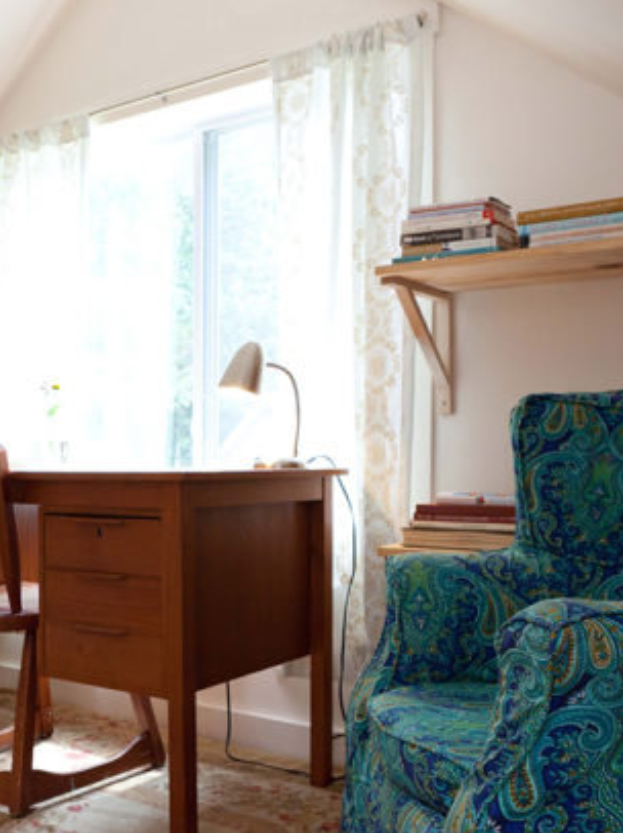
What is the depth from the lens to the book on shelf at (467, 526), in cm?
202.5
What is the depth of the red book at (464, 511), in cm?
205.5
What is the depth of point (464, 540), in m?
2.039
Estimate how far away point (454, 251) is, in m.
1.982
